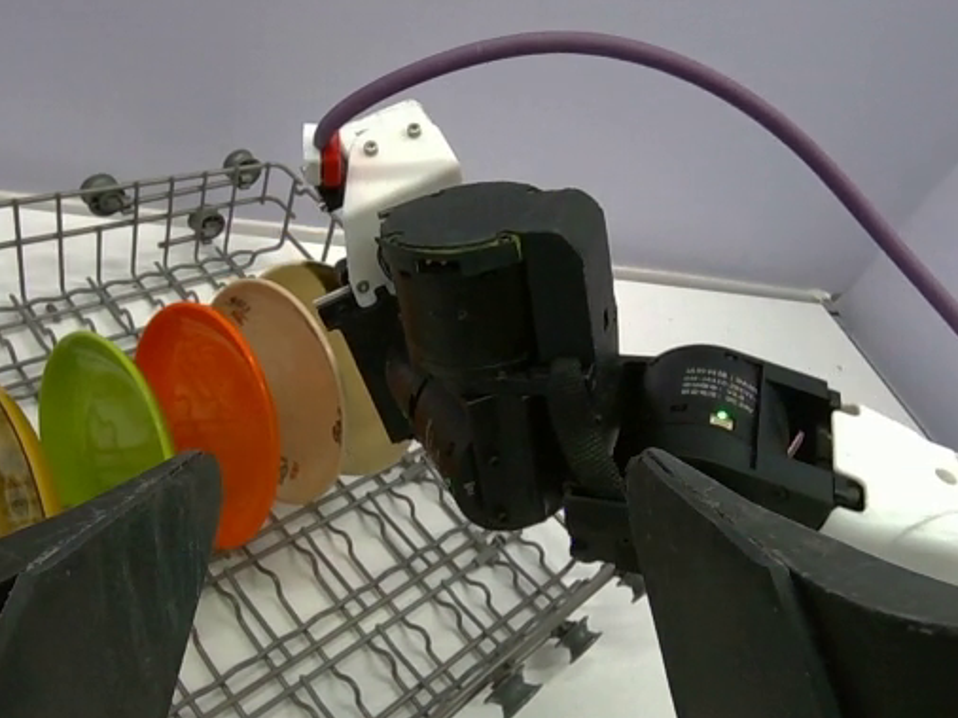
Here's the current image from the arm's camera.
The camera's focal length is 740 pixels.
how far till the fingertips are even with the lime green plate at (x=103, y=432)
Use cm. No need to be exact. 16 cm
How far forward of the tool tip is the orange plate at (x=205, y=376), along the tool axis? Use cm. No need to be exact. 20 cm
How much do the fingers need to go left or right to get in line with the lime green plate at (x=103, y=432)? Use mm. 193 mm to the left
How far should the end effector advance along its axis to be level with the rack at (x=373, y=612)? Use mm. 104 mm
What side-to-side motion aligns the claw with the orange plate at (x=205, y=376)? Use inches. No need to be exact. 6 in to the left
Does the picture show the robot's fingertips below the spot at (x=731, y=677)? Nope
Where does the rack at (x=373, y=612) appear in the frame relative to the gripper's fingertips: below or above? Below
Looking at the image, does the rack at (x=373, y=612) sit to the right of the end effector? Nope
